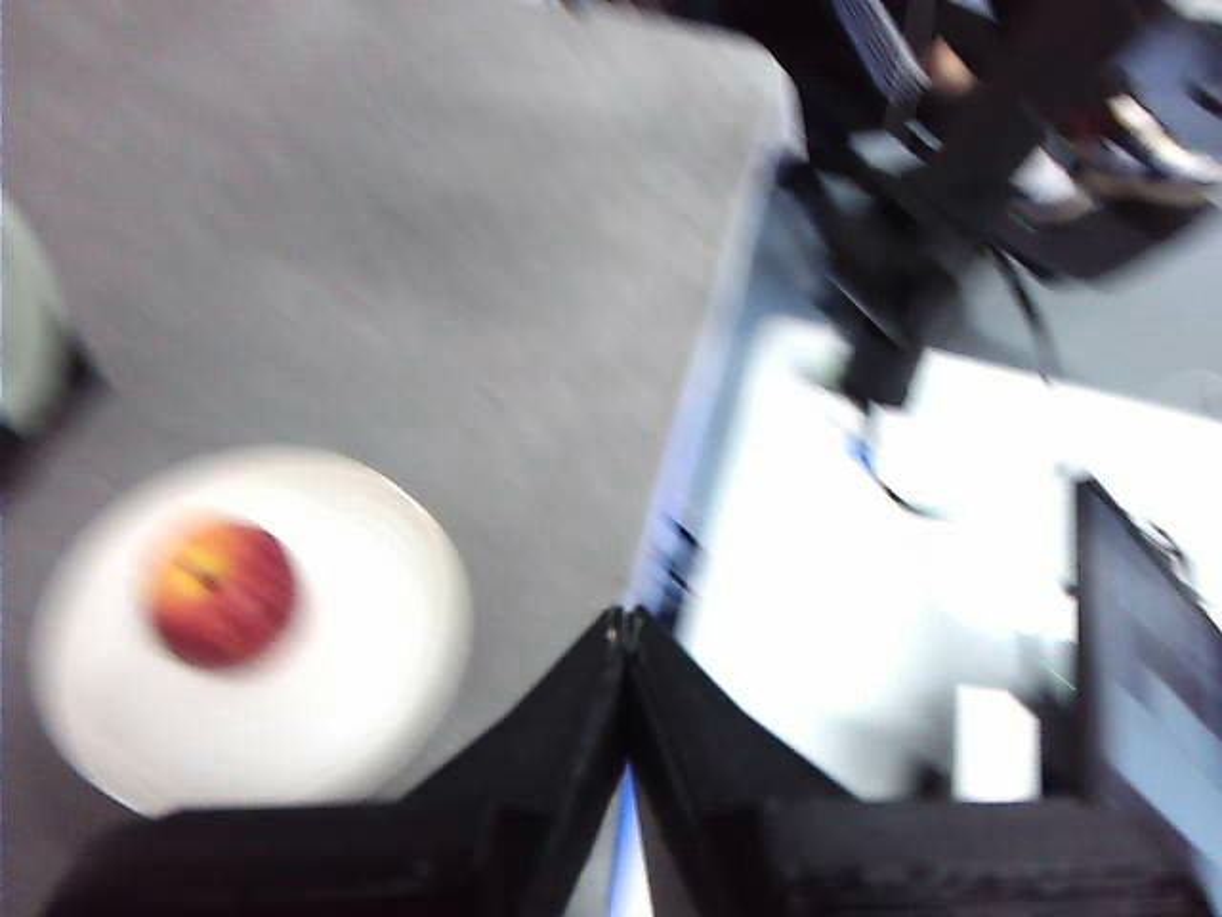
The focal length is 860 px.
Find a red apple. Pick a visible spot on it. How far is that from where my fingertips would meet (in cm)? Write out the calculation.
Where the fingertips would meet: pixel (632, 667), depth ≈ 12.3 cm
Red apple: pixel (222, 591), depth ≈ 42.2 cm
Forward = object depth − fingertip depth = 42.2 − 12.3 = 29.9 cm
Right of the fingertips ≈ -19.6 cm
Down from the fingertips ≈ 3.4 cm
Straight-line distance = √(forward² + right² + down²) = √(29.9² + (-19.6)² + 3.4²) = 35.9 cm
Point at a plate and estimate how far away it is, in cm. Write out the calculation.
Position in the image: (325, 717)
Opposite edges: (33, 644), (469, 611)
Size in the image = √((469 − 33)² + (644 − 611)²) = 437 px
Actual size ≈ 22.3 cm
Depth = focal length × actual size / size in the image = 860 × 22.3 / 437 = 43.9 cm
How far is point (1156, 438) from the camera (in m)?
0.598
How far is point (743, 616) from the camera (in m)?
0.499
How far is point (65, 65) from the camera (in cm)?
75.7
